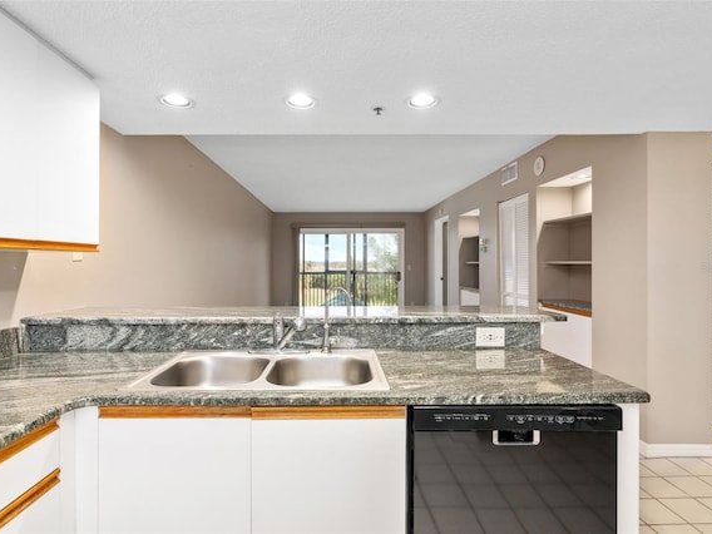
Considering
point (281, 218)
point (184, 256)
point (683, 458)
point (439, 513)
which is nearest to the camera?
point (439, 513)

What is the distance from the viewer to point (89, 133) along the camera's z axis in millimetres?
1826

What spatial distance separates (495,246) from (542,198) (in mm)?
1106

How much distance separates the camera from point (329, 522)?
4.62 feet

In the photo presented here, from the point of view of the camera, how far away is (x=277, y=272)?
9.22 meters

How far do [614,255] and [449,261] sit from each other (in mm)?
4144

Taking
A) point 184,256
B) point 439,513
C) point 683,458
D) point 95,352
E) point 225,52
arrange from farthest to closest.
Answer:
point 184,256 → point 683,458 → point 95,352 → point 225,52 → point 439,513

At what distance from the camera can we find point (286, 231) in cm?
920

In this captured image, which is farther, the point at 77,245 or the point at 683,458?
the point at 683,458

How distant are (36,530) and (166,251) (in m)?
2.43

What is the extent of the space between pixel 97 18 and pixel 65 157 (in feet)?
1.74

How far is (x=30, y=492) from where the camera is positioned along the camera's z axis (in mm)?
1168

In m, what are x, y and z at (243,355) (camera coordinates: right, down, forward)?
(-0.52, 0.41, 2.00)

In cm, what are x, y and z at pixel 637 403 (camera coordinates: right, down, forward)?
(92, 44, 144)

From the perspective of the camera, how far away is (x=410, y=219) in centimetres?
935

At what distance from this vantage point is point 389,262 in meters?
9.55

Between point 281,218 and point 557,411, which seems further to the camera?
point 281,218

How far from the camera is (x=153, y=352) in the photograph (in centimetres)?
205

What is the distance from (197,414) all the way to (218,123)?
1782mm

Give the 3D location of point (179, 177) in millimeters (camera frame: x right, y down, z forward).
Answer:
(-1495, -759, 3651)

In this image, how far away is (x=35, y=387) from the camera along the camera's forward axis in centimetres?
145

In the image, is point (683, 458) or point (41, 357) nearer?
point (41, 357)

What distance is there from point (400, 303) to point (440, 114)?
285 inches
